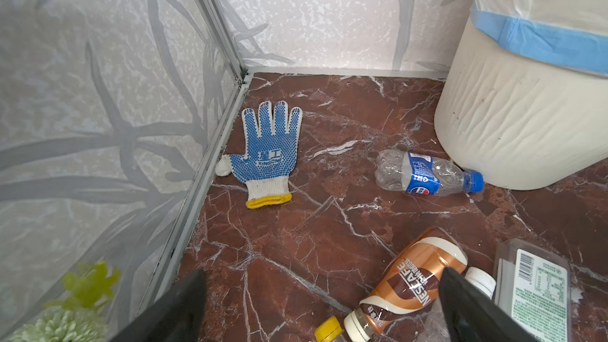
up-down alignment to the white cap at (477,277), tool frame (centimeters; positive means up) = -17
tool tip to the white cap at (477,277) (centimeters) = 28
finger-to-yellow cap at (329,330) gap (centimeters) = 22
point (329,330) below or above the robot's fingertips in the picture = below
